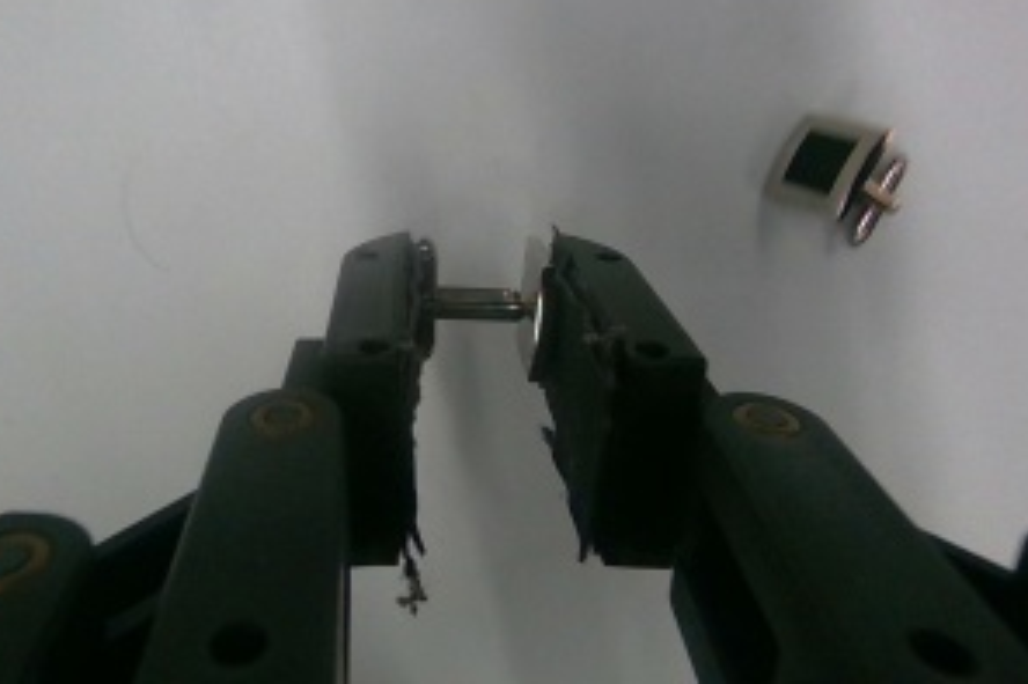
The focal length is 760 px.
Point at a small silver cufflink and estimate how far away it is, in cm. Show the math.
Location: (838, 171)
Edges: (792, 139), (896, 202)
Apparent size = √((896 - 792)² + (202 - 139)²) = 122 px
Real size ≈ 2.1 cm
Distance = focal length × real size / apparent size = 760 × 2.1 / 122 = 13.1 cm
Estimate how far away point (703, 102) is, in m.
0.133
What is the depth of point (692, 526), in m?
0.076
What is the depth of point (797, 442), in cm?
7.0
